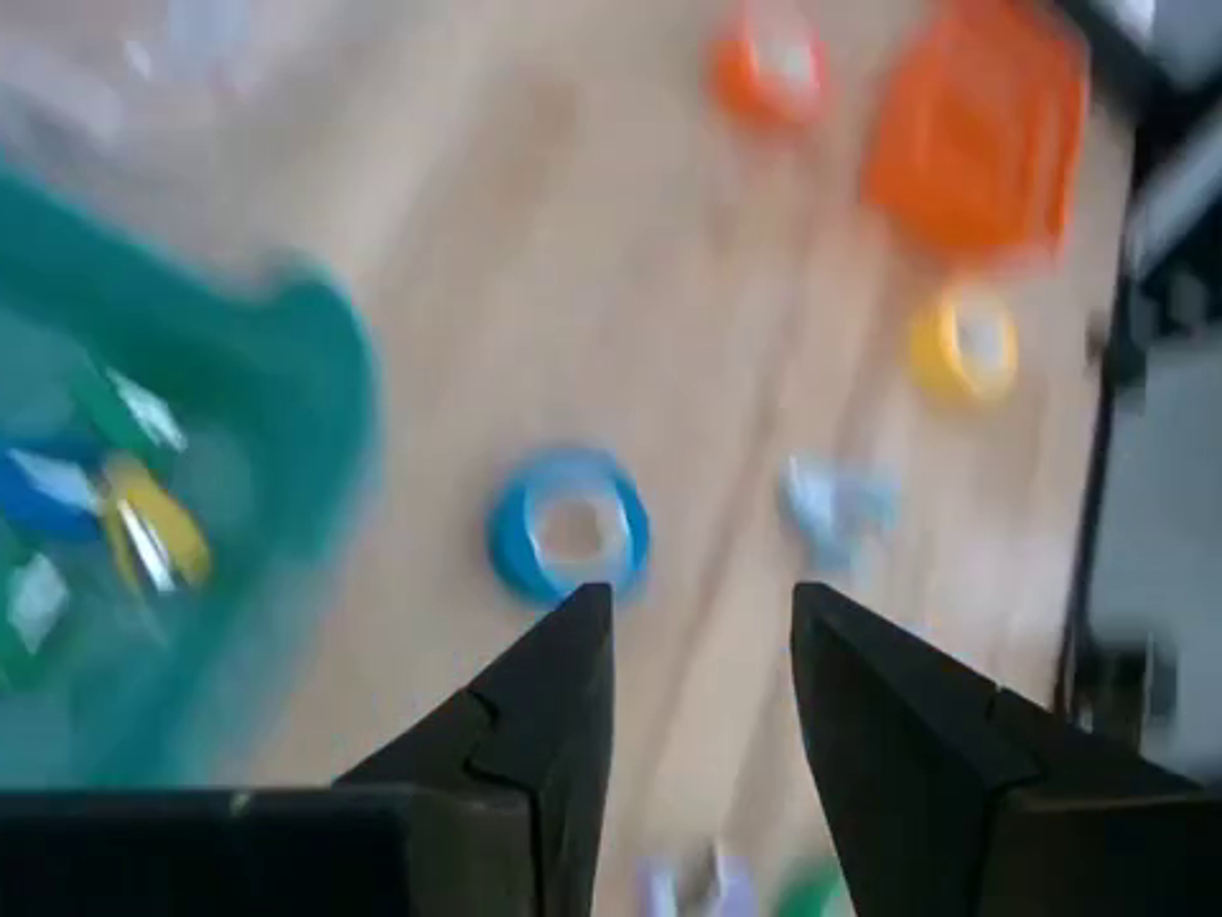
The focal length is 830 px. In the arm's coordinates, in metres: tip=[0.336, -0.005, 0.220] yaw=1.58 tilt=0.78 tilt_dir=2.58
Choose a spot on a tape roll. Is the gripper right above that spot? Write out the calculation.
Tape roll: pixel (568, 536)
Where the gripper would land: (365, 669)
Error right in the image ≈ 0.069 m
Error up in the image ≈ 0.051 m
Image right, in the arm's axes = (cos(yaw), sin(yaw)) = (cos(1.58), sin(1.58)) = (-0.009, 1.000)
Image up, in the arm's axes = (-sin(yaw), cos(yaw)) = (-1.000, -0.009)
Move = error right · image right + error up · image up = 0.069 · (-0.009, 1.000) + 0.051 · (-1.000, -0.009) = (-0.052, 0.069) m
Target = tip + move = (0.336, -0.005) + (-0.052, 0.069) = (0.284, 0.064) m
Distance to move = √((-0.052)² + 0.069²) = 0.086 m
Lined up (within 0.02 m)? 0.086 ≥ 0.02, so no
